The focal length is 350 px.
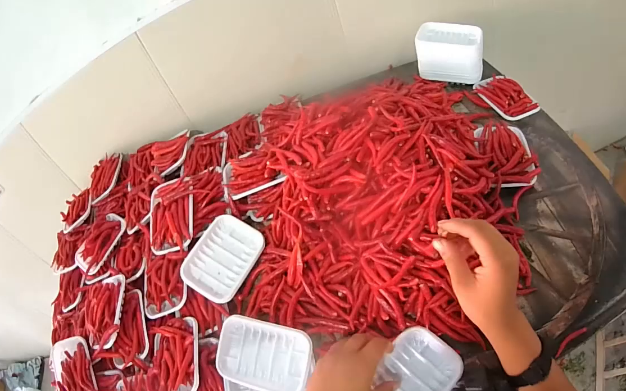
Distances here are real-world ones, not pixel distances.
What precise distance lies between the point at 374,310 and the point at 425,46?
1.704 ft

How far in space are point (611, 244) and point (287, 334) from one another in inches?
19.93

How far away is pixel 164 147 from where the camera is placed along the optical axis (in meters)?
0.699

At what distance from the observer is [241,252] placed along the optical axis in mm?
553

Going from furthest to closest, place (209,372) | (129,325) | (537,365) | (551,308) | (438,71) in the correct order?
(438,71), (129,325), (209,372), (551,308), (537,365)

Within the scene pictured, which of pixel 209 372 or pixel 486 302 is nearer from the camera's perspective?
pixel 486 302

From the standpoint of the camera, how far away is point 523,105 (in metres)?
0.562

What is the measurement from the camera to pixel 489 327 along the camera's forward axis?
29.2 cm

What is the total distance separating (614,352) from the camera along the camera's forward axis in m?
0.799

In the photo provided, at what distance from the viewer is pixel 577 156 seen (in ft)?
1.582

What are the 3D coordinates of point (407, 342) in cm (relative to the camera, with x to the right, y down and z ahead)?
(11.8, 18.9, 40.3)

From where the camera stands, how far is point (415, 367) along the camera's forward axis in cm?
38.4

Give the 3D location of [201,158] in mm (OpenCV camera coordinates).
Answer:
(-231, -77, 687)

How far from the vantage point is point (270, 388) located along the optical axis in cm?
41.8

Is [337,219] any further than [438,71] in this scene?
No

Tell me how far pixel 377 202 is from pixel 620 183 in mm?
1357

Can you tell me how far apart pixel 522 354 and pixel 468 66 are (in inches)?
22.38

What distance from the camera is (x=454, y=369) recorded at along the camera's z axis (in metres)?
0.355

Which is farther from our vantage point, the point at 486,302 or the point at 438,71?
the point at 438,71

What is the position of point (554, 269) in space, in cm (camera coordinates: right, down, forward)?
(33.9, 10.3, 39.4)

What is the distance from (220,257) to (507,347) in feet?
1.421

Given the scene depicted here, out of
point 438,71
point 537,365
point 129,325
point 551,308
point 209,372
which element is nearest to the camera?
point 537,365

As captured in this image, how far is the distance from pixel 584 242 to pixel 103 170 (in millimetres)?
963
